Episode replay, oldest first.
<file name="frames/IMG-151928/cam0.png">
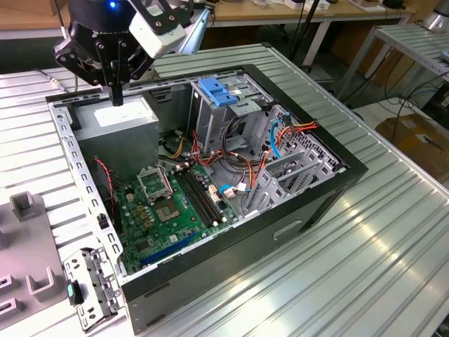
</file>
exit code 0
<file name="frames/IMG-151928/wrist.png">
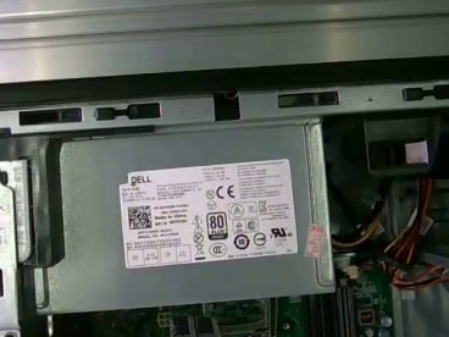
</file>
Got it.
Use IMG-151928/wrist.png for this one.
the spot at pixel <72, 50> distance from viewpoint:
365 millimetres
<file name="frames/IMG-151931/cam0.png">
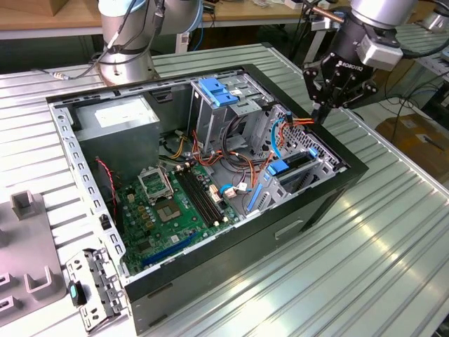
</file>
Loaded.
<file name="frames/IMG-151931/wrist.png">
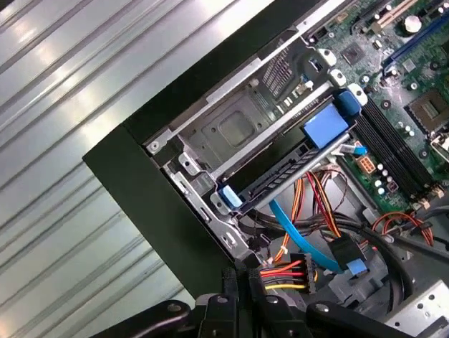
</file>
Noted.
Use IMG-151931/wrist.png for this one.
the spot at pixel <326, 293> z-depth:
314 millimetres
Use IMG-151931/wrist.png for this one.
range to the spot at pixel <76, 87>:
361 millimetres
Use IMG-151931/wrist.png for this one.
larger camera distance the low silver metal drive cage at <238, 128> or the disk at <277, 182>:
The low silver metal drive cage
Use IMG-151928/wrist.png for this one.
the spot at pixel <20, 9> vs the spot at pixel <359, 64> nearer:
The spot at pixel <359, 64>
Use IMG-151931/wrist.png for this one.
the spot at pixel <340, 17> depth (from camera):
337 millimetres
